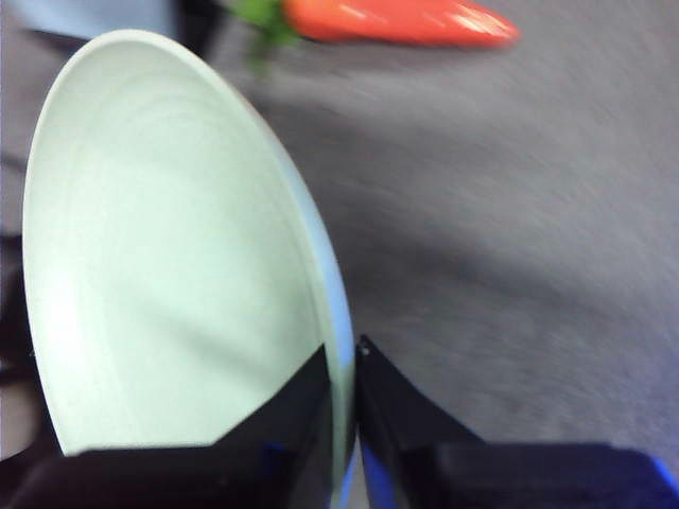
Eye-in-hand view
### Camera distance of the point at column 564, row 111?
About 25.8 cm.

### How far into the scene is the point at column 518, row 130, counting from the camera?
Maybe 26.7 cm.

### quick q: the point at column 590, row 232 under 10 cm from the cam? (yes/no)
No.

### The point at column 564, row 111 to the point at column 518, row 130, how far?
Roughly 2.5 cm in a straight line.

### the depth at the point at column 610, row 175?
Somewhere near 24.3 cm.

### Is the point at column 407, row 283 nearer to the camera than the point at column 444, row 487, or the other way round?
That's the point at column 444, row 487.

### The point at column 121, row 333 — depth?
The depth is 20.9 cm.

